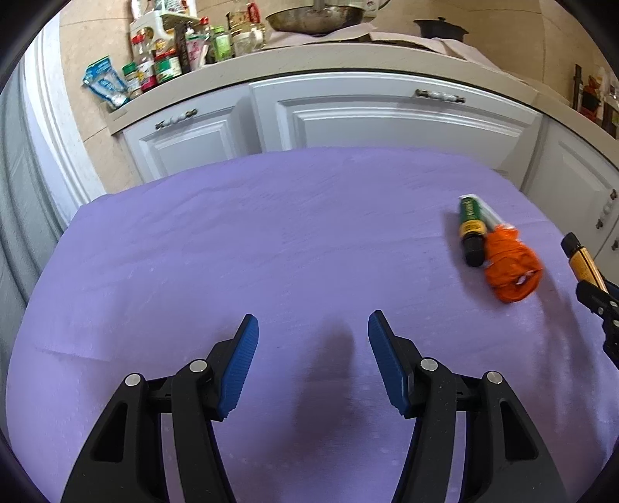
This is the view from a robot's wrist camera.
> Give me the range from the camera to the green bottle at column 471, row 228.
16 cm.
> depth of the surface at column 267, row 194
24 cm.
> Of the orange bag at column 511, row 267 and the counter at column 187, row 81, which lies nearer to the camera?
The orange bag.
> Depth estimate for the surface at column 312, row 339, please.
13 cm.
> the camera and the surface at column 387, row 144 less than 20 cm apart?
No.
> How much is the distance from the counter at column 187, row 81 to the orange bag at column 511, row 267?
62 cm.
